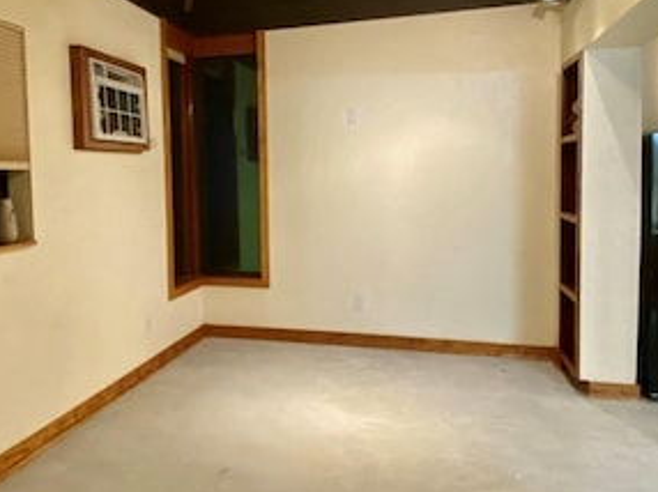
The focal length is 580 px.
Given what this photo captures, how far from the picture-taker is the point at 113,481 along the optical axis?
2.57 m

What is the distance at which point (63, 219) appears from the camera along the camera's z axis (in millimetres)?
3006

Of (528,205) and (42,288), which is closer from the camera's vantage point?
(42,288)

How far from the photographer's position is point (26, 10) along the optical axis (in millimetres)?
2635

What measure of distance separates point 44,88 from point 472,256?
307 centimetres

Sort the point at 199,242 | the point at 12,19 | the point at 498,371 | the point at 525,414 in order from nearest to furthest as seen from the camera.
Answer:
the point at 12,19, the point at 525,414, the point at 498,371, the point at 199,242

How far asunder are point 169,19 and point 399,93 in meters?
1.80

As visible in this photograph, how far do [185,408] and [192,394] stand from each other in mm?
217

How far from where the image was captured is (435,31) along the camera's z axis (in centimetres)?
425

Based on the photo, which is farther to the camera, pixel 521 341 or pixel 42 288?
pixel 521 341

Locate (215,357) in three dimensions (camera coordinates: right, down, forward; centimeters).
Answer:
(-87, 81, 432)

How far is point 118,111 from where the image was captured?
3.39m

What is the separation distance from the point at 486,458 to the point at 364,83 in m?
2.72

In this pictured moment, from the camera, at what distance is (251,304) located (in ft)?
15.7

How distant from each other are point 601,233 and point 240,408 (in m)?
2.32

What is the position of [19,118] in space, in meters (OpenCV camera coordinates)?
(-1.50, -0.62, 2.63)

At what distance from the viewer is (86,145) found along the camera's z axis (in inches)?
122

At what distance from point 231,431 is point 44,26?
2299 mm

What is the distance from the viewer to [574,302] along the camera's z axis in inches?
154

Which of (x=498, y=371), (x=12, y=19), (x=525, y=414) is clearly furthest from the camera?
(x=498, y=371)

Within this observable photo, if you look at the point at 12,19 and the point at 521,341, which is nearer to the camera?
the point at 12,19

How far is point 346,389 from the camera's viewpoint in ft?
12.3

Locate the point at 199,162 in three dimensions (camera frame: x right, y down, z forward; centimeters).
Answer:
(-113, -73, 484)
